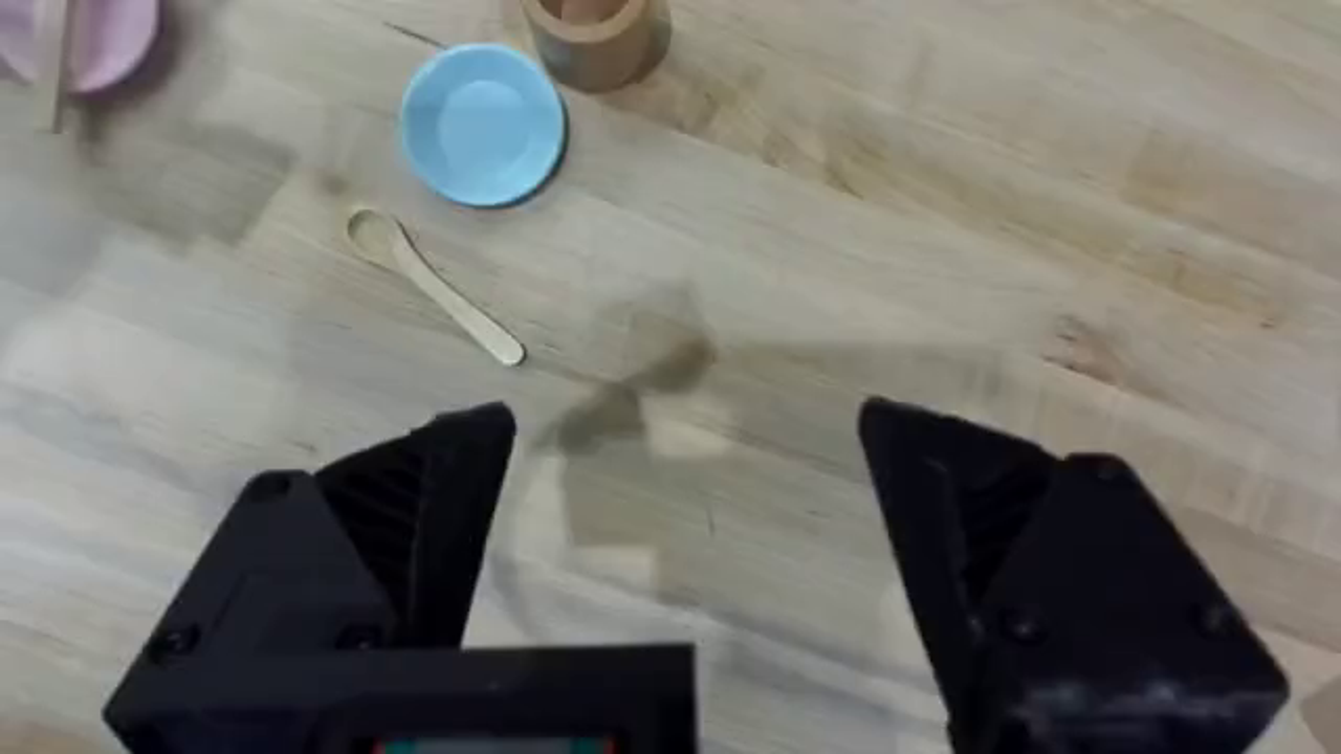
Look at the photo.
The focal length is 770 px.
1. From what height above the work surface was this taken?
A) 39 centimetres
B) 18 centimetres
A)
